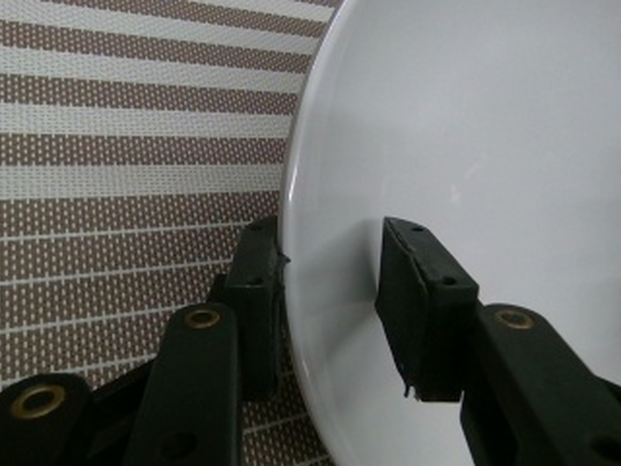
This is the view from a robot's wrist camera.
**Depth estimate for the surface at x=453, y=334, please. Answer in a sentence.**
It's about 8 centimetres away.

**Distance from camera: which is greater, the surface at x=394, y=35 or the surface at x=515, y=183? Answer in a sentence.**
The surface at x=515, y=183 is further.

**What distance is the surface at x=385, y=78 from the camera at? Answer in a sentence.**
The surface at x=385, y=78 sits about 11 centimetres away.

